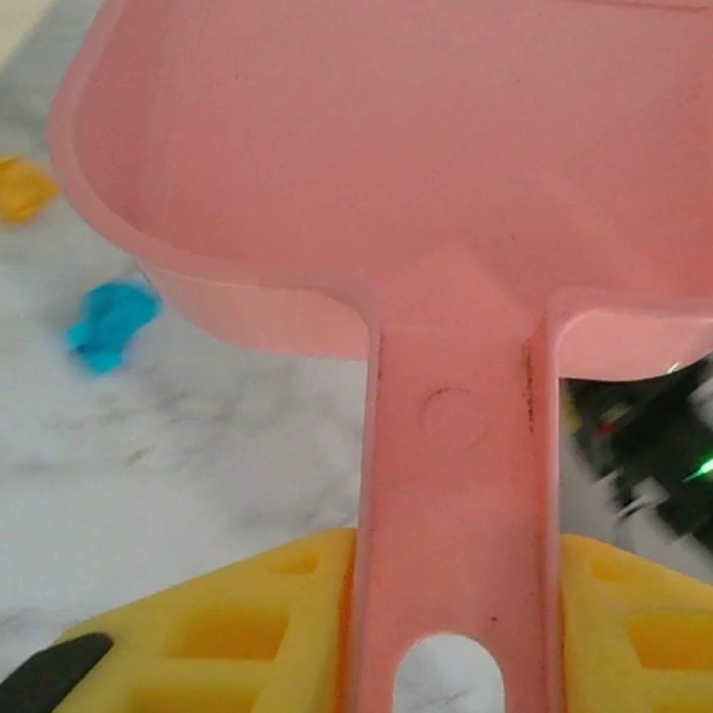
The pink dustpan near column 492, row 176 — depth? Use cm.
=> 14.7 centimeters
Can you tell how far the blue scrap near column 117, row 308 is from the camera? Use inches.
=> 15.5 inches
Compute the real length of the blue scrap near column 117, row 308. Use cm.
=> 5.5 centimeters
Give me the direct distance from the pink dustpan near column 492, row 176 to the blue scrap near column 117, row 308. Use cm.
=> 32.1 centimeters
